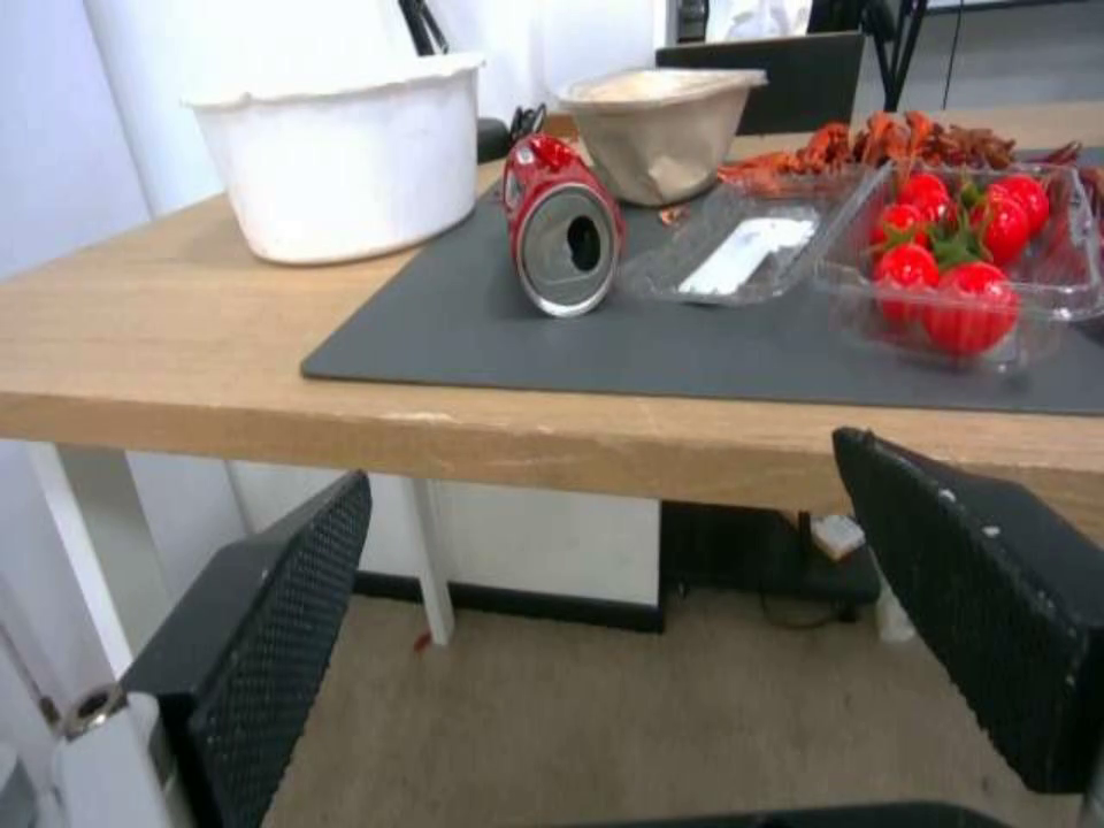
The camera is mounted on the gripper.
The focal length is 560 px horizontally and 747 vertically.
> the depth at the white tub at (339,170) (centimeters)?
About 37.9 centimeters from the camera.
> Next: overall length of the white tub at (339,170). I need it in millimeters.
around 184 millimeters
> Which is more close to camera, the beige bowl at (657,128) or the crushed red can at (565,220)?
The crushed red can is nearer.
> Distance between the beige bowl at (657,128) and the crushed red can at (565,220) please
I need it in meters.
Roughly 0.159 meters.
